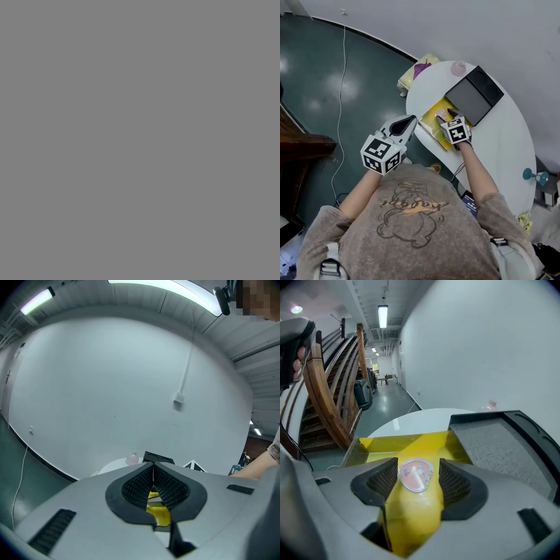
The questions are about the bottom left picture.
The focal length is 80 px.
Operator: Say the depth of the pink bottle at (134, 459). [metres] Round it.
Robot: It's roughly 0.46 metres from the lens.
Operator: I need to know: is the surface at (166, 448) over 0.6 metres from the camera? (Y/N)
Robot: Y
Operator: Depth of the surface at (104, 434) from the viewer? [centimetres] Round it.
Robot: Roughly 74 centimetres.
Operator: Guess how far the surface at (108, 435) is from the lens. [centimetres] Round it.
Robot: Maybe 75 centimetres.
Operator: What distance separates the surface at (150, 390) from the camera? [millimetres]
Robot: Depth: 743 millimetres.
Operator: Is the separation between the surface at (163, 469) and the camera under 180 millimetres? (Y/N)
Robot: Y
